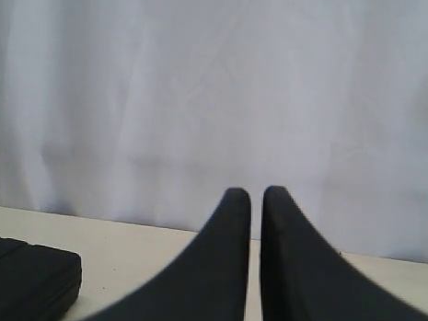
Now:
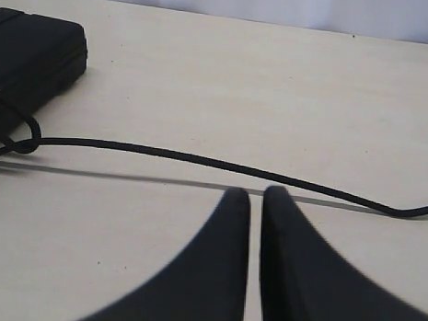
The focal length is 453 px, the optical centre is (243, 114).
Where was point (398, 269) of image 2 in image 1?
out of view
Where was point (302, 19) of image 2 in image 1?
hidden
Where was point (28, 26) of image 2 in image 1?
[28, 258]
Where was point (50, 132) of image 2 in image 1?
out of view
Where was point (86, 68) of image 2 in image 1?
[78, 297]
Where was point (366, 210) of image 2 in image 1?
out of view
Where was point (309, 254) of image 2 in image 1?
on the gripper
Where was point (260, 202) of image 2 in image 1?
on the gripper
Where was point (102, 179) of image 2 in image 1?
out of view
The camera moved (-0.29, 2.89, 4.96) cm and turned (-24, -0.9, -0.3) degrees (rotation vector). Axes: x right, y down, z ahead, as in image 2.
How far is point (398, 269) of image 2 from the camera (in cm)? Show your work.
Same point in image 1: out of view, so can't triangulate
Depth ≈ 34.6 cm
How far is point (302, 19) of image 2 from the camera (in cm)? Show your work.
Same point in image 1: hidden, so can't triangulate
Depth ≈ 70.6 cm
